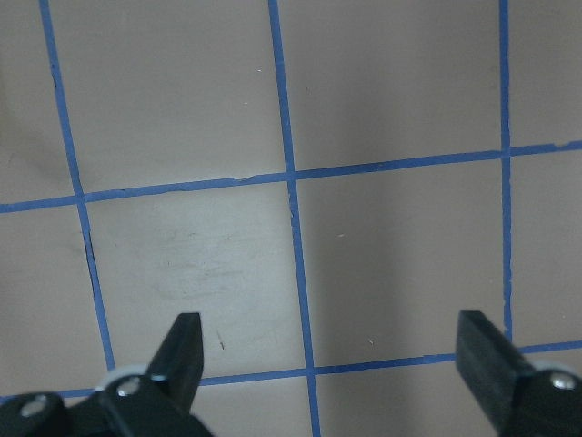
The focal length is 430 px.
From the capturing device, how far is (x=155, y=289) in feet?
1.633

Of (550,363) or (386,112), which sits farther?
(550,363)

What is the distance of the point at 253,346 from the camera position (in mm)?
510

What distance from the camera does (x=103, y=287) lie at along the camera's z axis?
0.497 meters

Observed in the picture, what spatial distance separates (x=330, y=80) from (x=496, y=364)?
39.3cm

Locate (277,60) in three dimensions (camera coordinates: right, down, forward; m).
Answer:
(-0.022, -0.167, 0.455)

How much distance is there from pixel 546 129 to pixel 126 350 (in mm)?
546

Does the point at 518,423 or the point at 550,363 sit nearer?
the point at 518,423

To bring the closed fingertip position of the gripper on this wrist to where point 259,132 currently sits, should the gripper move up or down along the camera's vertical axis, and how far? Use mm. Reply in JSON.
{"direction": "up", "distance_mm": 132}

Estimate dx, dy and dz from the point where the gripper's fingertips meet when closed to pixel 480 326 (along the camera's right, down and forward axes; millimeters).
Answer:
(44, -6, -30)

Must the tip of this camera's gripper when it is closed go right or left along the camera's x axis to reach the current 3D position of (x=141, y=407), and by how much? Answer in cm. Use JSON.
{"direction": "left", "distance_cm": 4.5}

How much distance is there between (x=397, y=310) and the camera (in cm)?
50.2

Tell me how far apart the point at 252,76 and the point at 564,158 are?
35.7cm

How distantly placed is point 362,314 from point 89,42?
0.427 metres

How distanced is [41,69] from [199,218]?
232 mm

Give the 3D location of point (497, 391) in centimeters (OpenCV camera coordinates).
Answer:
(5.3, 4.6, 11.3)

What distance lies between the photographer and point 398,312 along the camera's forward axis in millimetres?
503

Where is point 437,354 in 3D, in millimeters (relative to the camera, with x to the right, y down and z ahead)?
(168, 165, 512)

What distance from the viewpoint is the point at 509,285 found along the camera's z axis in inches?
19.58

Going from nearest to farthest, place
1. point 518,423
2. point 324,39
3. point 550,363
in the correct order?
point 518,423 → point 324,39 → point 550,363

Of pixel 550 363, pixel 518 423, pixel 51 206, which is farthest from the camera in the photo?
pixel 550 363

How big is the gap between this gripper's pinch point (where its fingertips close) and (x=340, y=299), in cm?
34.8

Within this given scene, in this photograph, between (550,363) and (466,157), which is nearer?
(466,157)

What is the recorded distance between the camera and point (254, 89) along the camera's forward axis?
1.510 feet

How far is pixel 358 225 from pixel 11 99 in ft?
1.333

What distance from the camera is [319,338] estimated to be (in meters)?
0.508

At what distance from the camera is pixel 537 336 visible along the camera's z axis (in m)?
0.508
